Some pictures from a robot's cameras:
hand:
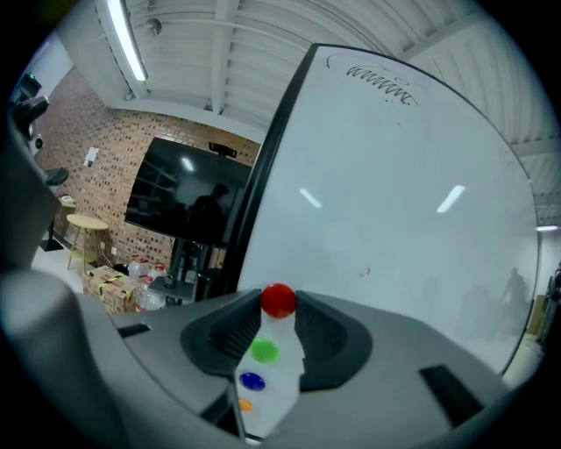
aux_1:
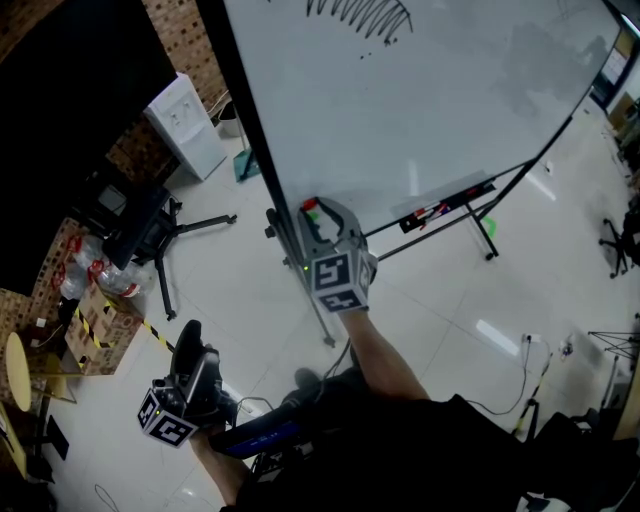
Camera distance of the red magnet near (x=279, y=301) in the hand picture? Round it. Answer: 10 cm.
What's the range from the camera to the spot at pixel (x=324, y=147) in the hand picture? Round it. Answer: 12 cm.
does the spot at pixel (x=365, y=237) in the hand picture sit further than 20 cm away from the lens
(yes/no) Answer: No.
